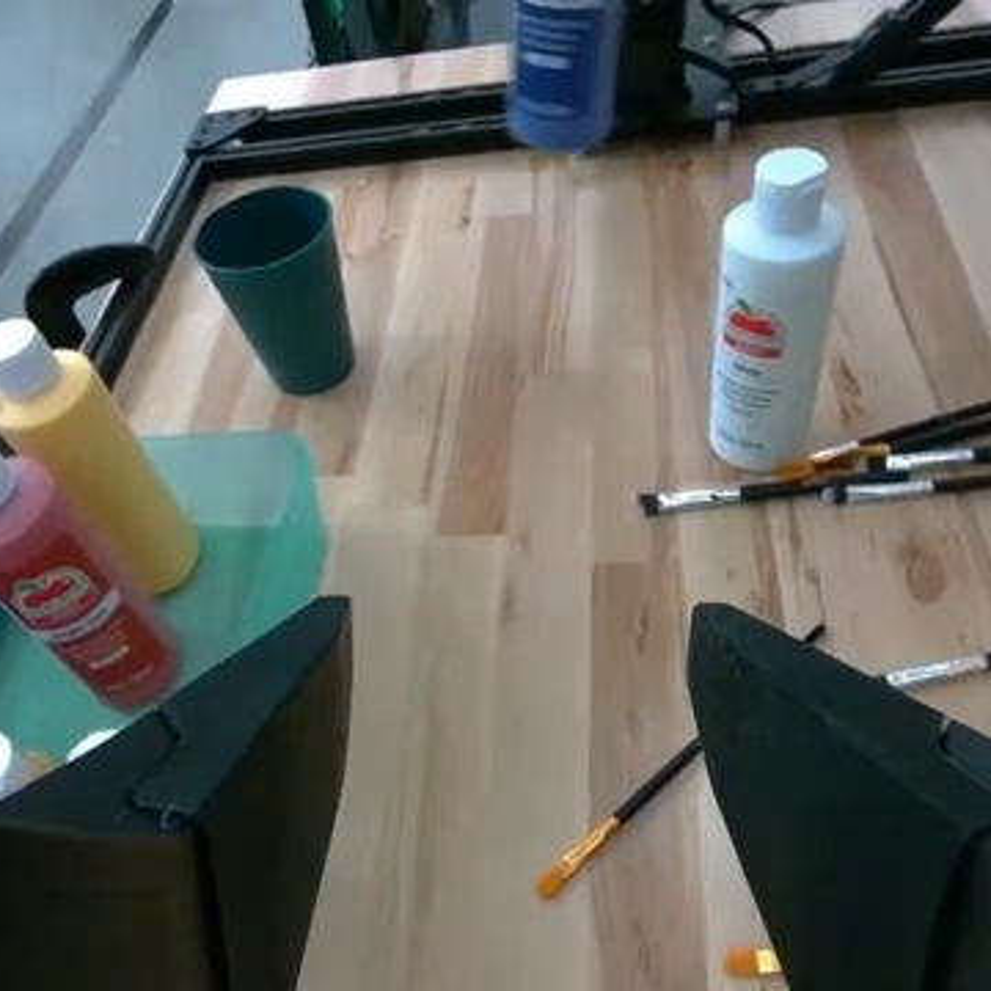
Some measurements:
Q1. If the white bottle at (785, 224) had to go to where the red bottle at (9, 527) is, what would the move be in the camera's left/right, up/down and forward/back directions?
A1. Left: 30.0 cm; down: 12.1 cm; back: 2.6 cm

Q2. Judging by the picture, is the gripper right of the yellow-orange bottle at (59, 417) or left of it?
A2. Right

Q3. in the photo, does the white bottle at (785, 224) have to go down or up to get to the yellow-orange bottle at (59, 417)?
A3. Down

